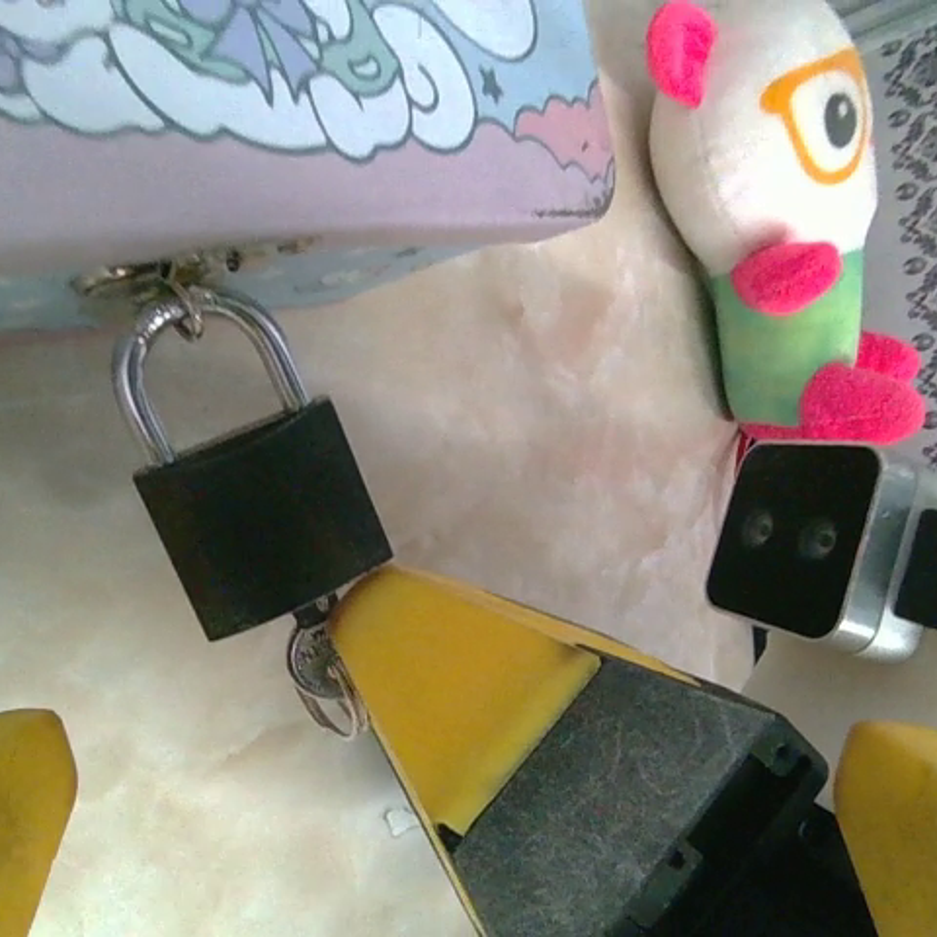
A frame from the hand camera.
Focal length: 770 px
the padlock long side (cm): 5.0
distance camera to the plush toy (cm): 28.1
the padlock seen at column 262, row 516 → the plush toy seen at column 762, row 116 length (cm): 26.0
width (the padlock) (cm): 3.1
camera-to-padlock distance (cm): 11.3
